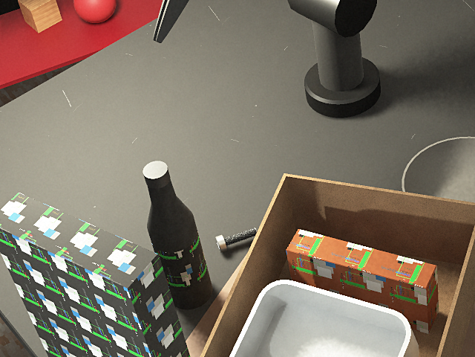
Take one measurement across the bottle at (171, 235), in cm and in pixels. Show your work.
Physical size ≈ 5.7 cm
Endpoints: (151, 241), (196, 228)
Apparent size = √((196 - 151)² + (241 - 228)²) = 47 px
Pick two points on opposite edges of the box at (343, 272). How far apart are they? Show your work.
Physical size ≈ 19.4 cm
Endpoints: (287, 256), (438, 301)
Apparent size = √((438 - 287)² + (301 - 256)²) = 158 px
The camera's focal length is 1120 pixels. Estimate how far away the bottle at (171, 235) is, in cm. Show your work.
Distance = focal length × physical size / apparent size = 1120 × 5.7 / 47 = 135.8 cm
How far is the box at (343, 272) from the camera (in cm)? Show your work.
Distance = focal length × physical size / apparent size = 1120 × 19.4 / 158 = 137.5 cm
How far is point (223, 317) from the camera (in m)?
1.305
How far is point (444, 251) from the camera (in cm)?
144.4
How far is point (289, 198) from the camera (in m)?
1.473
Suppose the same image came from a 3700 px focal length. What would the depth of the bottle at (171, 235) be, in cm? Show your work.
Distance = focal length × physical size / apparent size = 3700 × 5.7 / 47 = 448.7 cm
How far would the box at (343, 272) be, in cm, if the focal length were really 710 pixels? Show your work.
Distance = focal length × physical size / apparent size = 710 × 19.4 / 158 = 87.2 cm
